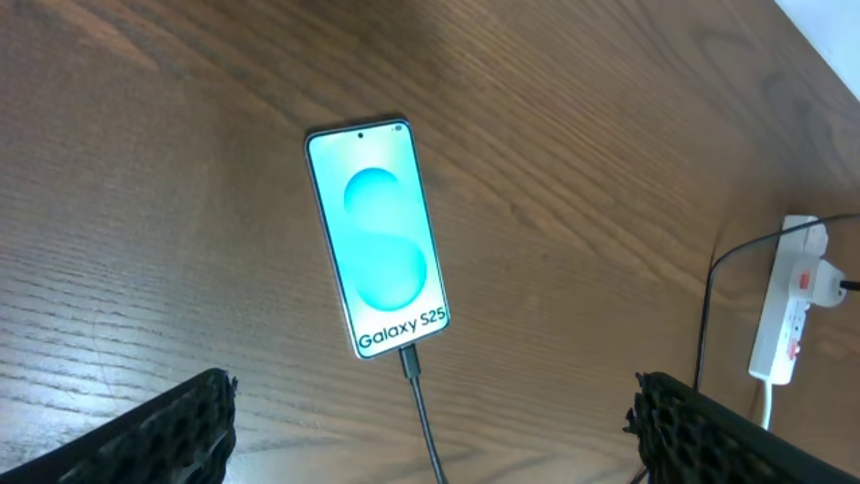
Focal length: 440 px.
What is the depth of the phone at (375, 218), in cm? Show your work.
Actual span ≈ 14.7 cm
Edge pixels: (355, 125), (403, 344)
Span in the image = √((403 - 355)² + (344 - 125)²) = 224 px
Depth = focal length × actual span / span in the image = 440 × 14.7 / 224 = 28.9 cm
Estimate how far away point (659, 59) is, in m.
0.411
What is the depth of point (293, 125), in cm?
26.0
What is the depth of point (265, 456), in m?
0.268
